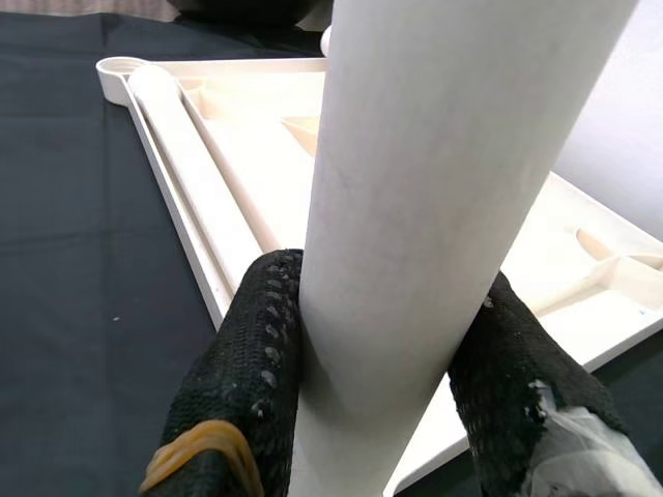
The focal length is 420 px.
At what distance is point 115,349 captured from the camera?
24.8 cm

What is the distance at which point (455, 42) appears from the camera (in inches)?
1.90

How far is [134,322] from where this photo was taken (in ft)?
0.866

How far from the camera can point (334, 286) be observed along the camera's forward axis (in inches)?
2.55

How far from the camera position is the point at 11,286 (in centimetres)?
27.1

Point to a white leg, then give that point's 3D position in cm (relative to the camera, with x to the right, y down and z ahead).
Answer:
(435,207), at (1.3, -0.5, 5.5)

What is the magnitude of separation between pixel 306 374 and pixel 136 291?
0.782 feet

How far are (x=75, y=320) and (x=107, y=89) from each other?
29.7 cm

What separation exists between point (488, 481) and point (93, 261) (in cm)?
30.5

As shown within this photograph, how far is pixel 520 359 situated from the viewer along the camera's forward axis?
0.063 meters

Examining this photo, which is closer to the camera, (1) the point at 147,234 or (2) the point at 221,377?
(2) the point at 221,377

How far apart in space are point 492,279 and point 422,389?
1.03 inches

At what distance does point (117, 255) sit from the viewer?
30.5cm

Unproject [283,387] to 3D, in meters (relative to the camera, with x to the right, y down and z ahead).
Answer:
(-0.008, 0.021, 0.062)

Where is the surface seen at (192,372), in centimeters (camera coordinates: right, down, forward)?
(-2.1, 1.9, 6.3)

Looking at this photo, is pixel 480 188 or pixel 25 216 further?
pixel 25 216

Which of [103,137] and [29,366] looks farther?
[103,137]

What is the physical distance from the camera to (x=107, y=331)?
10.08 inches
